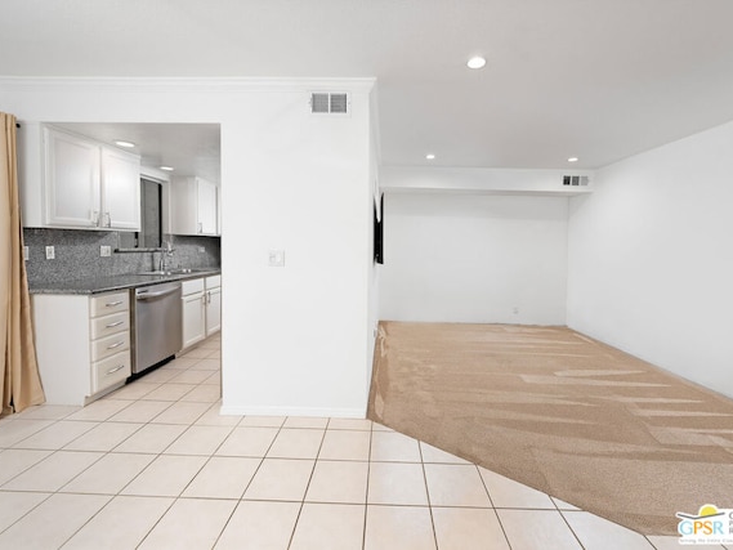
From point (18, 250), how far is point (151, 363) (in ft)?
4.57

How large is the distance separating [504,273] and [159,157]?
5181 millimetres

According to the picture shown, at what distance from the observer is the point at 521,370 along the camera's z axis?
3.80 m

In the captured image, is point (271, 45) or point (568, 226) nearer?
point (271, 45)

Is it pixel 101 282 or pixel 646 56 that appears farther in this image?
pixel 101 282

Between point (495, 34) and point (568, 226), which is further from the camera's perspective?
point (568, 226)

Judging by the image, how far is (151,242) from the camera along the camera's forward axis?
468 centimetres

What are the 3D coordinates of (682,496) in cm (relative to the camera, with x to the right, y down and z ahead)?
(166, 116, 180)

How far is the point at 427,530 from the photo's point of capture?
161cm

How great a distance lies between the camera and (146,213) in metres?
4.59

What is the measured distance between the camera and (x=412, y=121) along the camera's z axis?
3437 millimetres

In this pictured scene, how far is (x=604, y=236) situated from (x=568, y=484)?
4184mm

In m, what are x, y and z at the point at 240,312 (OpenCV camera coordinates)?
(-0.95, 0.28, 2.75)

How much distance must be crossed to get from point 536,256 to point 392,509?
5.28 meters

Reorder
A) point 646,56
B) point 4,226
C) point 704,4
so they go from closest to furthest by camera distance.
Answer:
point 704,4
point 646,56
point 4,226

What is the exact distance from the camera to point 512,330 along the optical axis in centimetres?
564

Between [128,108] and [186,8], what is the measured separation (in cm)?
121

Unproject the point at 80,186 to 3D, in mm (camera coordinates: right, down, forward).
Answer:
(-2450, -765, 3203)

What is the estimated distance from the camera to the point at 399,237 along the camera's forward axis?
6.12 meters

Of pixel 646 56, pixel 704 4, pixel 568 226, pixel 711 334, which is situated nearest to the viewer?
pixel 704 4

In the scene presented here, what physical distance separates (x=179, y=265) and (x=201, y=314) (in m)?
1.11

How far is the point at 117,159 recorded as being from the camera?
3557 millimetres

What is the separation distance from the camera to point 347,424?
8.59ft
